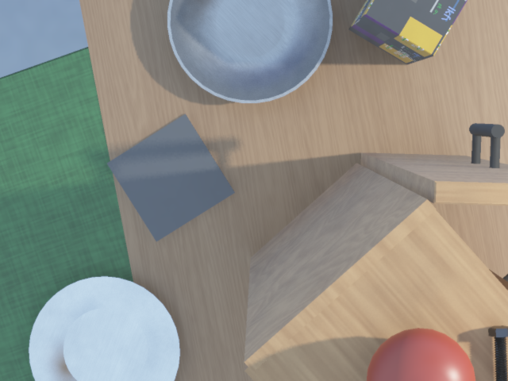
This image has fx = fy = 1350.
The tile at pixel <171, 178> is at a depth of 1.4 m.
Between the surface at <440, 29> and the surface at <98, 363>, the greater distance from the camera belongs to the surface at <98, 363>.
Comparing how far the surface at <221, 321> and the surface at <436, 162> are from the camera, the nearer is the surface at <436, 162>.
Of the surface at <363, 193> and the surface at <74, 27>, the camera is closer to the surface at <363, 193>.
The surface at <452, 368> appears at a camera distance of 0.8 m.
